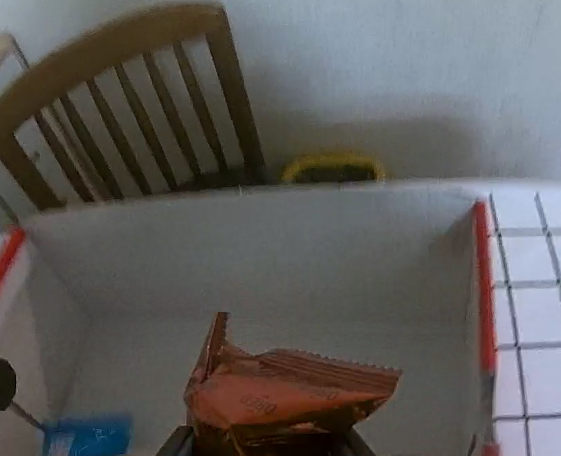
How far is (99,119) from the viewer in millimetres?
888

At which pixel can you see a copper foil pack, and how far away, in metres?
(277,421), 0.119 metres

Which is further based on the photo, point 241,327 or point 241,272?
point 241,327

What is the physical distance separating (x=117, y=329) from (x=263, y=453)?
0.267m

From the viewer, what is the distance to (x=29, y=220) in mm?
302

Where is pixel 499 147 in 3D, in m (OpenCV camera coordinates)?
(0.521, -0.207, 1.141)

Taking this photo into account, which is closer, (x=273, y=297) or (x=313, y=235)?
(x=313, y=235)

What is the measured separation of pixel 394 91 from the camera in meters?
1.067

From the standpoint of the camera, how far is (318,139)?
3.847 feet

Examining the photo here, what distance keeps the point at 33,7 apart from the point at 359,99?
2.398ft

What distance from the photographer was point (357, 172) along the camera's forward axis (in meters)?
1.158

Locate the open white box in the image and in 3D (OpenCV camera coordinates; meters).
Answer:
[256, 254], at (-0.014, 0.015, 0.294)

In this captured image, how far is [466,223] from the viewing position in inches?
9.67

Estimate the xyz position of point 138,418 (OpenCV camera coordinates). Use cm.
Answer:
(-9.3, 12.1, 30.5)

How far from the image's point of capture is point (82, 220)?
29.6 cm

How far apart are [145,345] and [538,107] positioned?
3.443 ft

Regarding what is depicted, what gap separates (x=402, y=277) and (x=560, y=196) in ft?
0.586

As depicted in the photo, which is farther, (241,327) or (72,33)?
(72,33)

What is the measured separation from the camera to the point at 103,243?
30.7 cm
